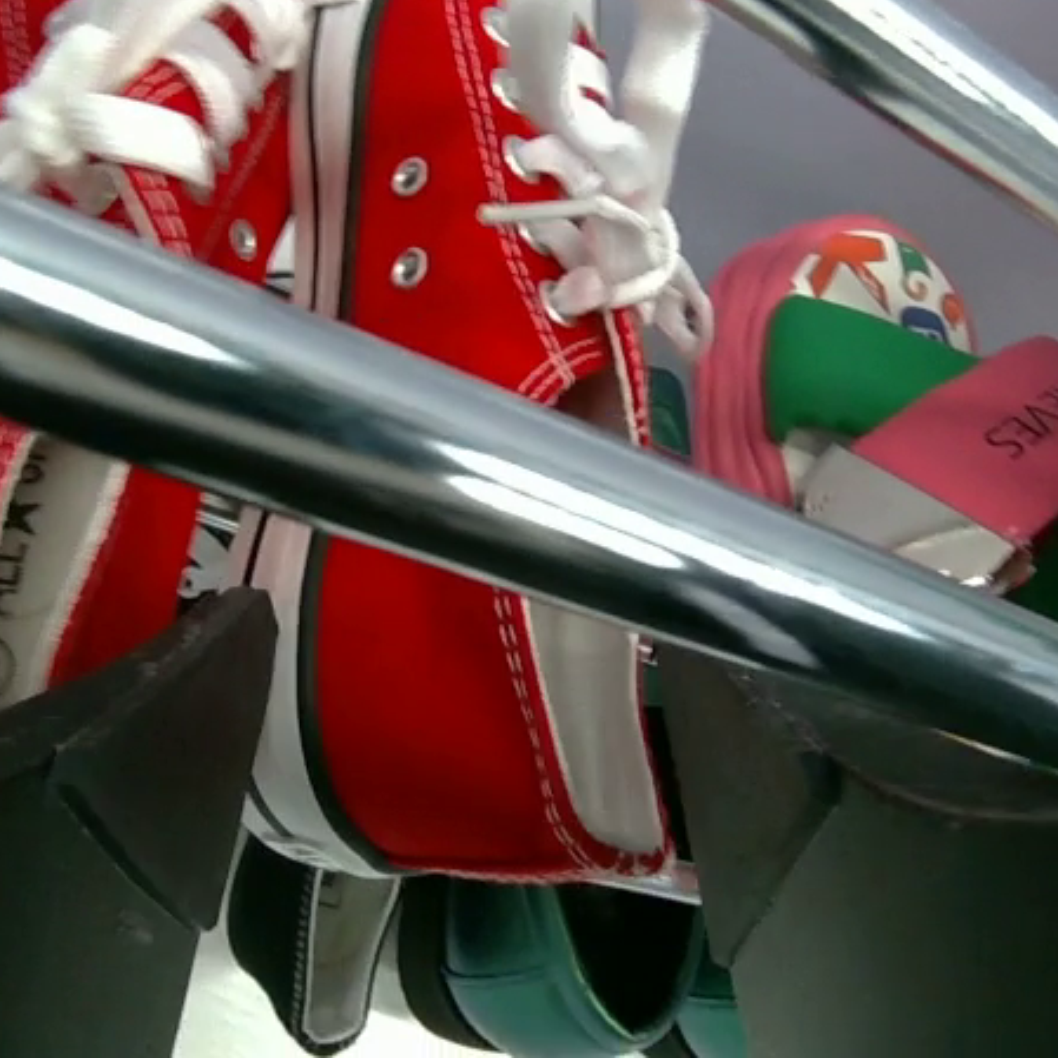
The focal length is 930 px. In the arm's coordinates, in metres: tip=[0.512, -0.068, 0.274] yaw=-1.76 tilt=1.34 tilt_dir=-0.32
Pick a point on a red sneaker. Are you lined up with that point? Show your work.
Red sneaker: at (472, 708)
Spot straight below the gripper: (462, 606)
Error right in the image ≈ 0.002 m
Error up in the image ≈ -0.016 m
Image right, in the arm's axes = (cos(yaw), sin(yaw)) = (cos(-1.76), sin(-1.76)) = (-0.188, -0.982)
Image up, in the arm's axes = (-sin(yaw), cos(yaw)) = (0.982, -0.188)
Move = error right × image right + error up × image up = 0.002 × (-0.188, -0.982) + (-0.016) × (0.982, -0.188) = (-0.016, 0.001) m
Goal = tip + move = (0.512, -0.068) + (-0.016, 0.001) = (0.496, -0.067) m
Length of the move = √((-0.016)² + 0.001²) = 0.016 m
Lined up (within 0.02 m)? 0.016 < 0.02, so yes
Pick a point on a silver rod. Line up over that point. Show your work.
Silver rod: at (448, 491)
Spot straight below the gripper: (462, 606)
Error right in the image ≈ -0.040 m
Error up in the image ≈ -0.020 m (as if seen from straight overhead; perspective puts the point's pixel above the landing spot)
Image right, in the arm's axes = (cos(yaw), sin(yaw)) = (cos(-1.76), sin(-1.76)) = (-0.188, -0.982)
Image up, in the arm's axes = (-sin(yaw), cos(yaw)) = (0.982, -0.188)
Move = error right × image right + error up × image up = -0.040 × (-0.188, -0.982) + (-0.020) × (0.982, -0.188) = (-0.012, 0.043) m
Goal = tip + move = (0.512, -0.068) + (-0.012, 0.043) = (0.500, -0.025) m
Length of the move = √((-0.012)² + 0.043²) = 0.045 m
Lined up before moving (within 0.02 m)? 0.045 ≥ 0.02, so no
